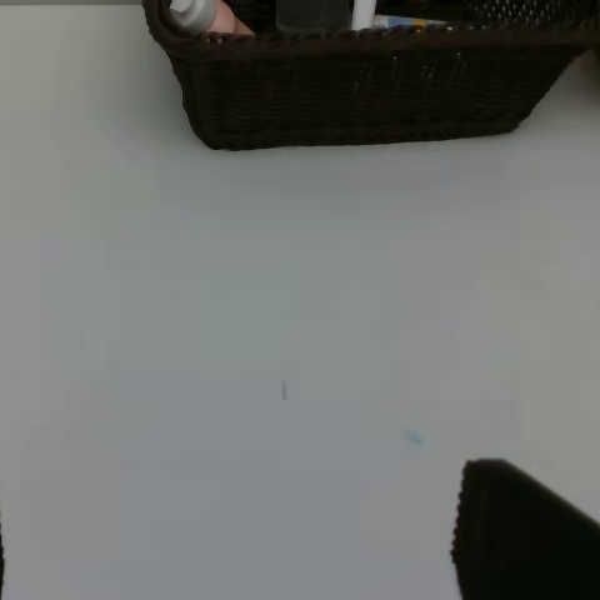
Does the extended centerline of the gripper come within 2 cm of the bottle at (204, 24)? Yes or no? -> no
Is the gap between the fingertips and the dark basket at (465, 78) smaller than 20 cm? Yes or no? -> no
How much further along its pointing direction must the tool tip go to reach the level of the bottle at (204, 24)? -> 35.5 cm
